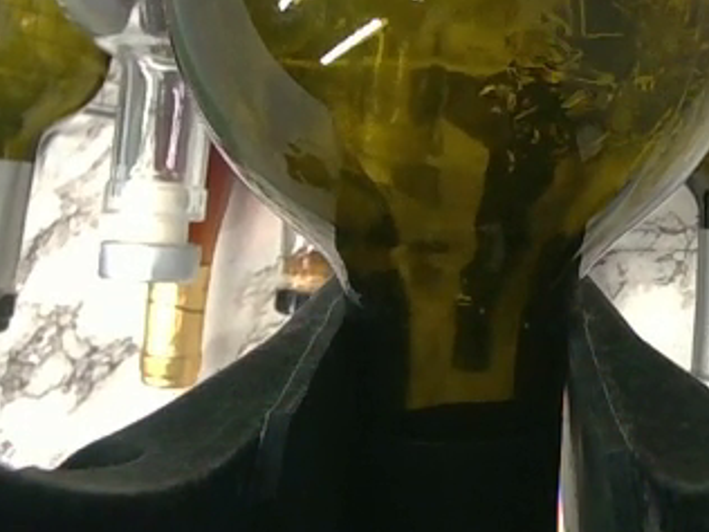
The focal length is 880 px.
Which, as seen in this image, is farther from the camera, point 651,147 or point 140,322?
point 140,322

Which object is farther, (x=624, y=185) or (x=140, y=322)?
(x=140, y=322)

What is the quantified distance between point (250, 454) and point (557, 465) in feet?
0.168

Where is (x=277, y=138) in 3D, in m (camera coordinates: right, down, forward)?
(-0.008, -0.014, 0.096)

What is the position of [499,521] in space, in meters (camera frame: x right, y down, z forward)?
(0.018, 0.032, 0.112)

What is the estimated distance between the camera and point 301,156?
9.5 cm

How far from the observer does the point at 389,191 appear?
0.093 meters

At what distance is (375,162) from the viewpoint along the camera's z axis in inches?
3.59

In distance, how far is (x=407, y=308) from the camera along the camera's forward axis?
0.343ft

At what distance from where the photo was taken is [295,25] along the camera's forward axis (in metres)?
0.086

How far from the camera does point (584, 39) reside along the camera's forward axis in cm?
8.2

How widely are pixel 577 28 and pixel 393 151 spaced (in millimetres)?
22

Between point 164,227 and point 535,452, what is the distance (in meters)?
0.220

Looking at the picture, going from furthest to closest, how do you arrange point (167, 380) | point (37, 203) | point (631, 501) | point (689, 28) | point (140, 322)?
point (37, 203), point (140, 322), point (167, 380), point (689, 28), point (631, 501)

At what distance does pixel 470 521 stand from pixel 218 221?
0.366 metres

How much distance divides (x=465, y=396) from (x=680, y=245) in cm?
28.1

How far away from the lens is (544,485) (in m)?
0.114

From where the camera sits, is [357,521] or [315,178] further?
[357,521]

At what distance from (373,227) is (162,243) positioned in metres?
0.222

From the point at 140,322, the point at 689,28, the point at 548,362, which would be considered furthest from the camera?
the point at 140,322

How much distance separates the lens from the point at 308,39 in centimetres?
8.6

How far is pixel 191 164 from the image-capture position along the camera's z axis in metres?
0.320

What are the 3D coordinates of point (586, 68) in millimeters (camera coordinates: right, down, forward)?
(23, -19, 83)
